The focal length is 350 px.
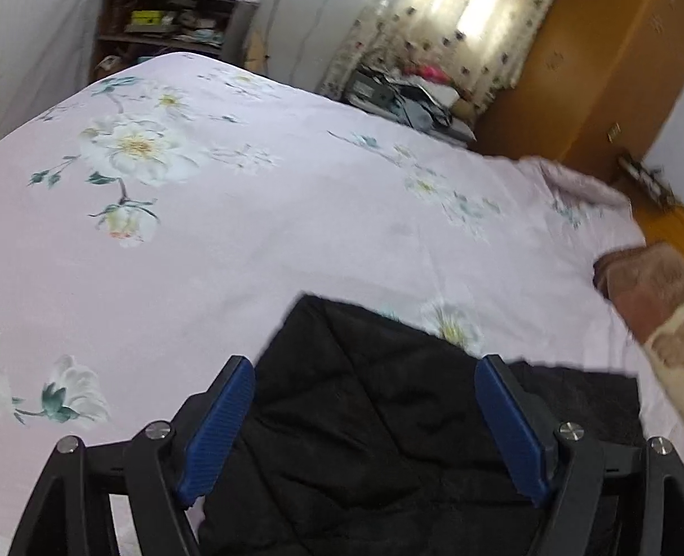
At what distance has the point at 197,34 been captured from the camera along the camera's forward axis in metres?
1.16

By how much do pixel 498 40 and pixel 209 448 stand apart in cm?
210.8

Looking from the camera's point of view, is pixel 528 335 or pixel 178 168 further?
pixel 528 335

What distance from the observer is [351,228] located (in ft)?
1.72

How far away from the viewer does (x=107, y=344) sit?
0.25 m

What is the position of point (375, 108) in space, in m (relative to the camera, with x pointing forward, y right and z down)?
(1.493, 0.151, -0.798)

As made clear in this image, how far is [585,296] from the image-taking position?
695 millimetres

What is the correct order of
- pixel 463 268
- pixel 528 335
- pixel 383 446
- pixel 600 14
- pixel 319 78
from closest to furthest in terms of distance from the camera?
pixel 383 446
pixel 528 335
pixel 463 268
pixel 600 14
pixel 319 78

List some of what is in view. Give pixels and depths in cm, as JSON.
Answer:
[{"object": "pink floral bedspread", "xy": [255, 217], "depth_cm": 44.6}, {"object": "orange wardrobe", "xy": [610, 48], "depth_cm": 89.3}, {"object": "black quilted garment", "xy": [379, 448], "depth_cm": 20.0}, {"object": "shelf", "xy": [171, 20], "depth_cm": 109.2}]

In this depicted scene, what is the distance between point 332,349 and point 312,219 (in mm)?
304

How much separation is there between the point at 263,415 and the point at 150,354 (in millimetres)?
137

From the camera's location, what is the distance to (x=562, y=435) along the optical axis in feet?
0.21

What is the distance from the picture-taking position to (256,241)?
1.371 feet

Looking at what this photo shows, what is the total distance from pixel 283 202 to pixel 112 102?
382 mm

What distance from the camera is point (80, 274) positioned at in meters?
0.27

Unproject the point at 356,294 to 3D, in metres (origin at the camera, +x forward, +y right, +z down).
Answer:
(0.433, 0.018, 0.020)

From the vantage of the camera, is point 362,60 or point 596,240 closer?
point 596,240

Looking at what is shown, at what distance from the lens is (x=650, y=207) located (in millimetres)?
1066
